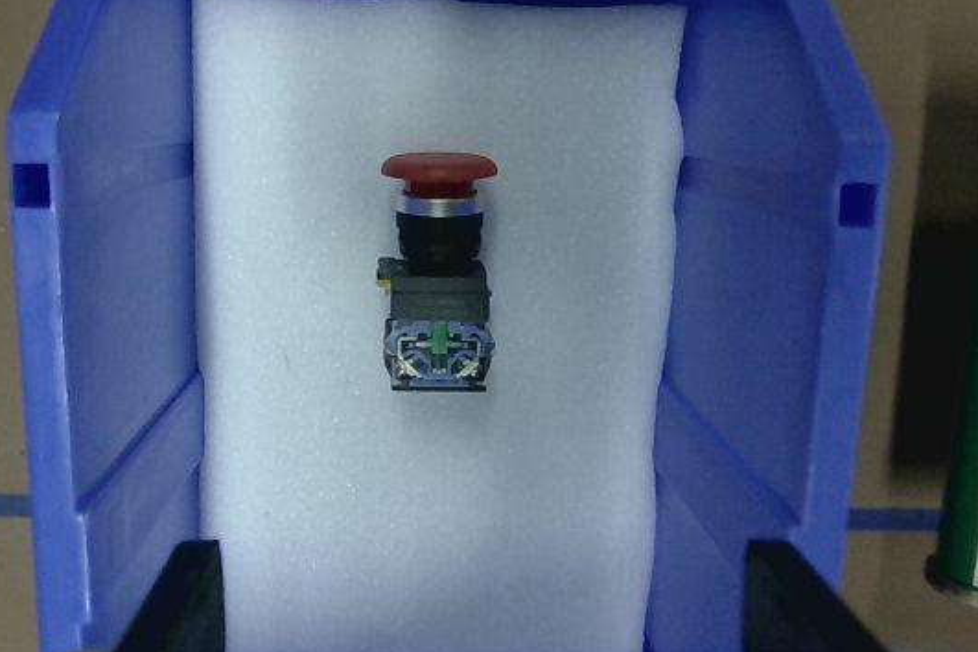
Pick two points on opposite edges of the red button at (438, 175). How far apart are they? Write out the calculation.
Real span ≈ 3.3 cm
Opposite edges: (387, 175), (492, 175)
Span in pixels = 492 − 387 = 105 px
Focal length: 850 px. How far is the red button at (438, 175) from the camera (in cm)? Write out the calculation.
Depth = focal length × real span ÷ span in pixels = 850 × 3.3 ÷ 105 = 26.7 cm
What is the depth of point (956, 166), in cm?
33.3
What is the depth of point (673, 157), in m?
0.300
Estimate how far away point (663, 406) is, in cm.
30.7
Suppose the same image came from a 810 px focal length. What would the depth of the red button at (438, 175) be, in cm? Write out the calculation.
Depth = focal length × real span ÷ span in pixels = 810 × 3.3 ÷ 105 = 25.5 cm
